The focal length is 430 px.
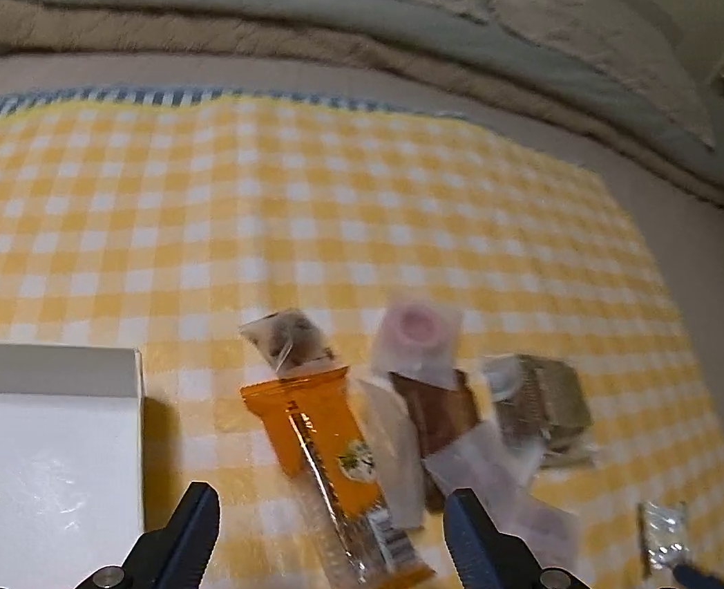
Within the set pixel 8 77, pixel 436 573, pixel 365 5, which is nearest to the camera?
pixel 436 573

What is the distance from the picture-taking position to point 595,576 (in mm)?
268

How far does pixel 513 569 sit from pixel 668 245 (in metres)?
0.762

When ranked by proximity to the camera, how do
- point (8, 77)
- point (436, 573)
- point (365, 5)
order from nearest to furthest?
point (436, 573)
point (8, 77)
point (365, 5)

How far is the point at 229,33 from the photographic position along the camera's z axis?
0.528m

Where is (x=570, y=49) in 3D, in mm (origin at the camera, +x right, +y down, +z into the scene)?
(392, -479, 674)

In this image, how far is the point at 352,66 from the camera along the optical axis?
0.606m

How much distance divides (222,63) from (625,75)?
0.764 meters

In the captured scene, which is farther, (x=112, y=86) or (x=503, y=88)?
(x=503, y=88)

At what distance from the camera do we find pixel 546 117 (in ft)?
2.371

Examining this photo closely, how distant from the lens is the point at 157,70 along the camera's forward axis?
1.583ft

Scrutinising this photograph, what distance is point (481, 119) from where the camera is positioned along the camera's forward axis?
0.644 meters

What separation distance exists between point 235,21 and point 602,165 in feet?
2.106

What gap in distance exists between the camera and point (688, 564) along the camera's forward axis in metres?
0.291

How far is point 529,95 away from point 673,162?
47.5cm

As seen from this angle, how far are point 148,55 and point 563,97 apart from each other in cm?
68.5

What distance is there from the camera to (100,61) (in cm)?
47.0

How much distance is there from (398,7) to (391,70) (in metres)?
0.109

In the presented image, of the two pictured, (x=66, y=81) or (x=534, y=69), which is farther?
(x=534, y=69)

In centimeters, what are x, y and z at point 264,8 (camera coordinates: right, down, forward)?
(-12.3, -41.3, 52.2)

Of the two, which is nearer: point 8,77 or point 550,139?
point 8,77

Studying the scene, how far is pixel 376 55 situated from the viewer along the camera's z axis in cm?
60.6

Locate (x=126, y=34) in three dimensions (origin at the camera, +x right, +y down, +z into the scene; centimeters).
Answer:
(-30.8, -38.2, 47.4)
